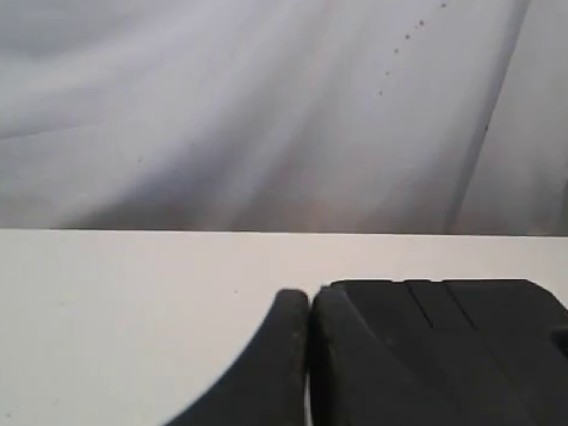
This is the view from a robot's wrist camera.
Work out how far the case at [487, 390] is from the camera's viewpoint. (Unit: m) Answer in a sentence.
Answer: From where the picture was taken, the case at [487, 390] is about 0.410 m away.
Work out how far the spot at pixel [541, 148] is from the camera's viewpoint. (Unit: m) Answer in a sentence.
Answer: From where the picture was taken, the spot at pixel [541, 148] is about 0.909 m away.
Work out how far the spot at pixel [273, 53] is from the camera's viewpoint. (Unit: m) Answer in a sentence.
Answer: From where the picture was taken, the spot at pixel [273, 53] is about 0.756 m away.
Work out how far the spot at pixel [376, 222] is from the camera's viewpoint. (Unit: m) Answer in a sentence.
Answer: From where the picture was taken, the spot at pixel [376, 222] is about 0.920 m away.
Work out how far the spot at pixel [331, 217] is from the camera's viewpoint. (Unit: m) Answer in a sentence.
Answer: From where the picture was taken, the spot at pixel [331, 217] is about 0.897 m away.
